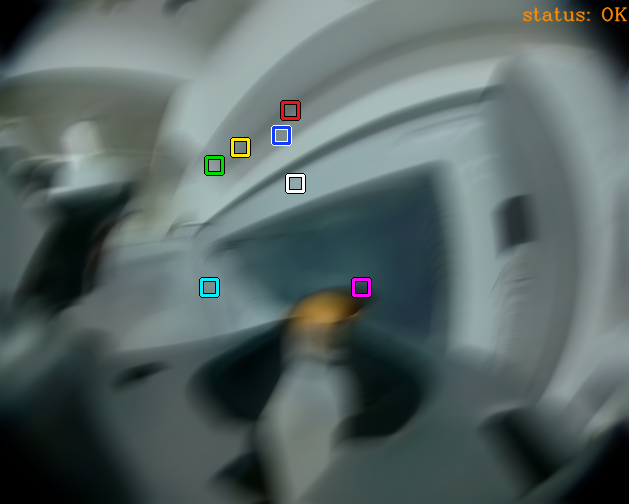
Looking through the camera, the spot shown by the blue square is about 0.501m away.
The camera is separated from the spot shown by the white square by 0.118m.
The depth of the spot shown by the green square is 0.670m.
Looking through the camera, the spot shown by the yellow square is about 0.630m away.
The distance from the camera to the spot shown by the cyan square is 0.218m.
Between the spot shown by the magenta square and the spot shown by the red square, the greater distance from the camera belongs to the spot shown by the red square.
